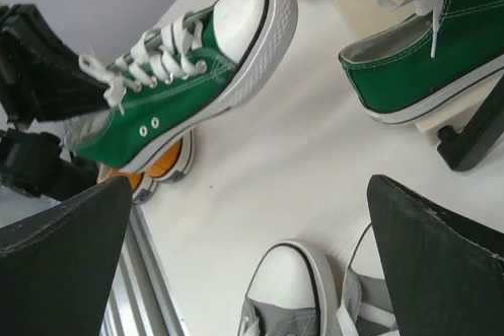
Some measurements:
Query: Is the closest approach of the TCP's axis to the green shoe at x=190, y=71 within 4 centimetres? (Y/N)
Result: N
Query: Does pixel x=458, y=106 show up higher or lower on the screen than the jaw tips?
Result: Pixel x=458, y=106 is higher in the photo.
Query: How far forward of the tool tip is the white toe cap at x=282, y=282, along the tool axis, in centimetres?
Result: It's 3.0 centimetres.
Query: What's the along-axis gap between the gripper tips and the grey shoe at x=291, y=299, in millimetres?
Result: Around 16 millimetres forward.
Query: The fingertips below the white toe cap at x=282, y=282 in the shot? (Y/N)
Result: N.
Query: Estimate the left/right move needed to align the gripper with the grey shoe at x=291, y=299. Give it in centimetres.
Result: That's 2.9 centimetres to the right.
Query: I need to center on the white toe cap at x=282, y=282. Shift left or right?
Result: Right, that's it.
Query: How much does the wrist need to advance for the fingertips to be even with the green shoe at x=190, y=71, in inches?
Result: 5.8 inches forward.
